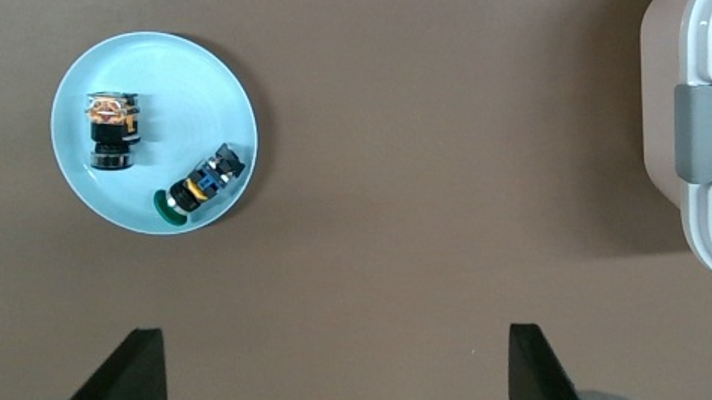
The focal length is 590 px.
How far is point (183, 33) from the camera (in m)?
0.517
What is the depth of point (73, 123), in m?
0.527
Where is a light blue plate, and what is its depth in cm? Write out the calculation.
Pixel: (193, 103)
Edges: (52, 133), (255, 133)
Size in the image = 255 − 52 = 203 px
True size ≈ 18.2 cm
Distance from the camera = focal length × true size / size in the image = 590 × 18.2 / 203 = 52.9 cm
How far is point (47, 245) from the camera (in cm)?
55.9
